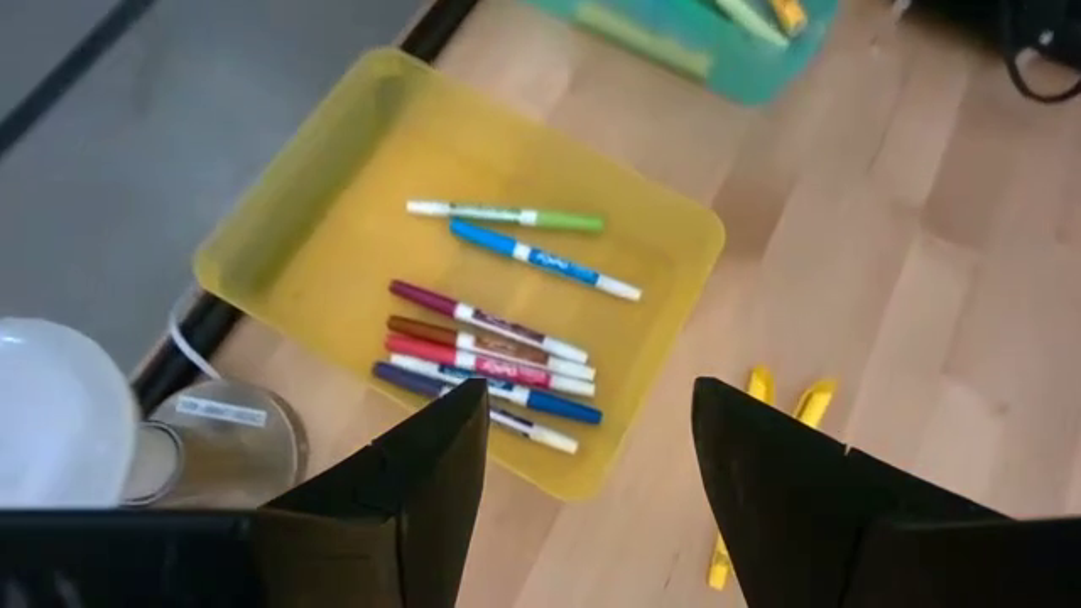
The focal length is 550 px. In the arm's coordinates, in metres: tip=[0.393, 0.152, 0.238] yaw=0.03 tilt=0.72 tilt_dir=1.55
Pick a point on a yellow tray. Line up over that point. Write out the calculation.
Yellow tray: at (323, 203)
Going straight down, the gripper lands at: (546, 480)
Offset right in the picture ~ -0.155 m
Offset up in the picture ~ 0.182 m
Picture right, in the arm's axes = (cos(yaw), sin(yaw)) = (cos(0.03), sin(0.03)) = (1.000, 0.030)
Picture up, in the arm's axes = (-sin(yaw), cos(yaw)) = (-0.030, 1.000)
Move = offset right * picture right + offset up * picture up = -0.155 * (1.000, 0.030) + 0.182 * (-0.030, 1.000) = (-0.160, 0.177) m
Goal = tip + move = (0.393, 0.152) + (-0.160, 0.177) = (0.233, 0.329) m
Distance to move = sqrt((-0.160)**2 + 0.177**2) = 0.239 m
Lined up before the move (within 0.02 m)? 0.239 >= 0.02, so no
